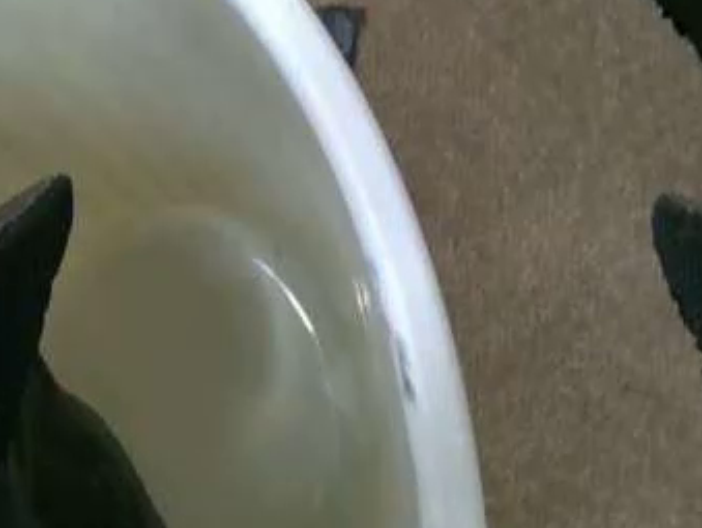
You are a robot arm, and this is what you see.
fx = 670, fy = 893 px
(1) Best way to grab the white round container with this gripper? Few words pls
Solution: pinch it by the rim
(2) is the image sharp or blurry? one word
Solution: Blurry
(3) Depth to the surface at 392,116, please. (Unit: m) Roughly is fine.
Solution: 0.40
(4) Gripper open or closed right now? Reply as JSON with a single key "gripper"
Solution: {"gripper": "open"}
